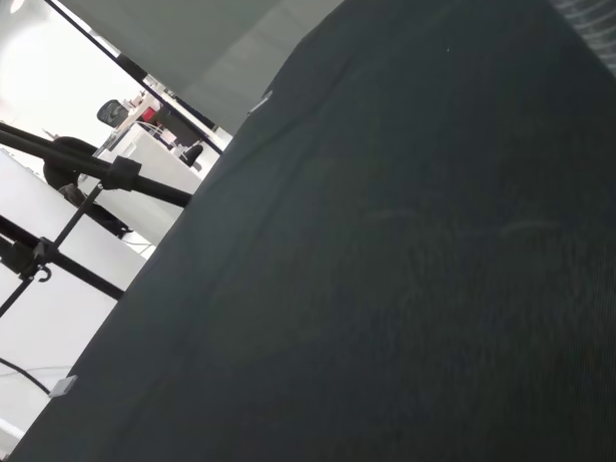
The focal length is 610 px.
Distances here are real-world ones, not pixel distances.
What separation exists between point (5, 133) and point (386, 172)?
532 mm

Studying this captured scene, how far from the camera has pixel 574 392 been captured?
15.2 cm

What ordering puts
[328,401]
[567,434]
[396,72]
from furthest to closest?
[396,72], [328,401], [567,434]

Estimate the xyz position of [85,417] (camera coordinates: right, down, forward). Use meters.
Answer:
(-0.159, 0.134, 0.443)

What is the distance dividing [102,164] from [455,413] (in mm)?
630

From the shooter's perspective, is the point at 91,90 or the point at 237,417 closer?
the point at 237,417

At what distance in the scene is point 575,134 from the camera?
22.3 centimetres

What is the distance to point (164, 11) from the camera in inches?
83.53

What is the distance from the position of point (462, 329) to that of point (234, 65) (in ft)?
7.208

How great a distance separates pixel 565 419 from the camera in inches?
5.85

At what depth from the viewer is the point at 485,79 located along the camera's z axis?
1.027 ft

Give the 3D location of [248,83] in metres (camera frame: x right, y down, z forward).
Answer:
(-0.225, -0.563, 2.335)

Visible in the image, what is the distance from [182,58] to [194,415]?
216.4 centimetres

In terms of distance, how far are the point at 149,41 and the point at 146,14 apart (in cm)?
13.0

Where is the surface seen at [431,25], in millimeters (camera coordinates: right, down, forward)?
(90, -150, 448)

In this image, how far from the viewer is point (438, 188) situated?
27.3cm

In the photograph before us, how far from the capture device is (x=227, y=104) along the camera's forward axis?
2456 mm

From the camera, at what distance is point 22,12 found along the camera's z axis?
6950mm

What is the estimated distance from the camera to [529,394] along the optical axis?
16.1 cm

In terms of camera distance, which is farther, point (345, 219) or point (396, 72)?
point (396, 72)

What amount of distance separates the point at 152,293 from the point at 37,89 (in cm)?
774.3

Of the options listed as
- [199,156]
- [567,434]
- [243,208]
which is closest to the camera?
[567,434]

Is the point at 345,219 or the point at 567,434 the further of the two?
the point at 345,219
